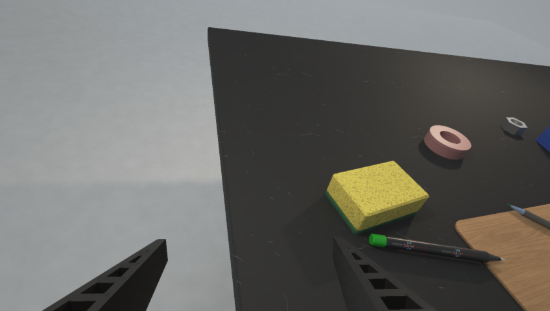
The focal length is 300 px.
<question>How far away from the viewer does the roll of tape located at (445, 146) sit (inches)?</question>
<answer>About 17 inches</answer>
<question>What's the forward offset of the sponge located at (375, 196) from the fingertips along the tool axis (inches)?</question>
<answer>About 6 inches</answer>
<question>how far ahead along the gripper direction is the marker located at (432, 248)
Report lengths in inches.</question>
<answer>About 5 inches</answer>
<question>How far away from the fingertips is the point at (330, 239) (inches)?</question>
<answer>About 7 inches</answer>
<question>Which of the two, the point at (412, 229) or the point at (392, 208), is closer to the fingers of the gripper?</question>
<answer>The point at (392, 208)</answer>
